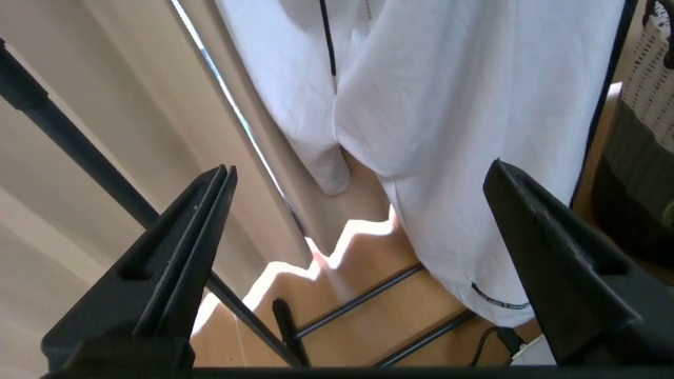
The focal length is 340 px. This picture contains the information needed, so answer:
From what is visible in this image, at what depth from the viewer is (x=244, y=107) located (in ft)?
2.019

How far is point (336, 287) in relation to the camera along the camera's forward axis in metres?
0.918

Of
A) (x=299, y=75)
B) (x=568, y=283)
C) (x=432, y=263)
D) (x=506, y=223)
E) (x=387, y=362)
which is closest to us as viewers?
(x=568, y=283)

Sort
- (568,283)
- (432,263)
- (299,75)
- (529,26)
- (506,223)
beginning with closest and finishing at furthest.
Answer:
(568,283)
(506,223)
(529,26)
(299,75)
(432,263)

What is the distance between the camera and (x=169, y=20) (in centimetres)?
49.8

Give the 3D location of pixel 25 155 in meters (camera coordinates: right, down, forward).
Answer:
(-0.493, -0.057, 0.562)

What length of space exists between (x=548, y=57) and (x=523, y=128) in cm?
5.6

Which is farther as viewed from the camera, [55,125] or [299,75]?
[299,75]

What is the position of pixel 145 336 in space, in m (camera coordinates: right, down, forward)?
(-0.044, 0.035, 0.082)

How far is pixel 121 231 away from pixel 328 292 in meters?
0.508

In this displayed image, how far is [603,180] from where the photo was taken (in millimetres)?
832

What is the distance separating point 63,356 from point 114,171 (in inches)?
12.13

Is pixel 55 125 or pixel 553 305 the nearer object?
pixel 553 305

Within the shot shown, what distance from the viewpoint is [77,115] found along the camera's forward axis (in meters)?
0.534

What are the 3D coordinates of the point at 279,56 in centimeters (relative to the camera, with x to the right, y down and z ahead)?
(-5.6, -15.3, 39.4)

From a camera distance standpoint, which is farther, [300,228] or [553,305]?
[300,228]

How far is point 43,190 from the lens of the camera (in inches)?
23.62

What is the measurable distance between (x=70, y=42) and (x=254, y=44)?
1.005ft

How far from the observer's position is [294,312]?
2.968ft

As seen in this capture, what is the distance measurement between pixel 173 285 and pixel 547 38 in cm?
23.0

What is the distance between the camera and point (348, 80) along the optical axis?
30.3 centimetres

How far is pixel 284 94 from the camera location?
1.354 feet

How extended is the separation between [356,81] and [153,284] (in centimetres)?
24.3
